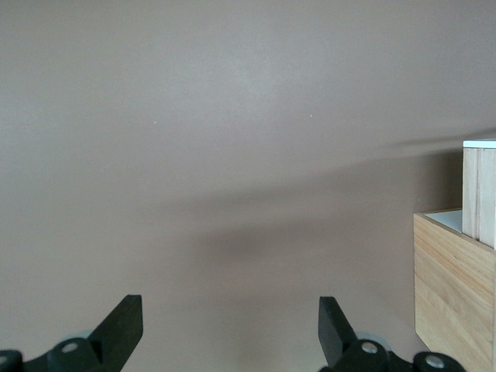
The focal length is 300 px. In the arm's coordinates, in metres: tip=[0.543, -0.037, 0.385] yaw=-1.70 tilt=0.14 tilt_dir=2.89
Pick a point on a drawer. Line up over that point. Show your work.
Drawer: pixel (478, 190)
Going straight down, the gripper lands at: (248, 175)
Gap right in the image ≈ 0.317 m
Gap up in the image ≈ 0.000 m
Image right, in the arm's axes = (cos(yaw), sin(yaw)) = (cos(-1.70), sin(-1.70)) = (-0.129, -0.992)
Image up, in the arm's axes = (-sin(yaw), cos(yaw)) = (0.992, -0.129)
Move = gap right × image right + gap up × image up = 0.317 × (-0.129, -0.992) + 0.000 × (0.992, -0.129) = (-0.041, -0.314) m
Goal = tip + move = (0.543, -0.037) + (-0.041, -0.314) = (0.502, -0.351) m
Distance to move = √((-0.041)² + (-0.314)²) = 0.317 m
Lined up already (within 0.02 m)? 0.317 ≥ 0.02, so no
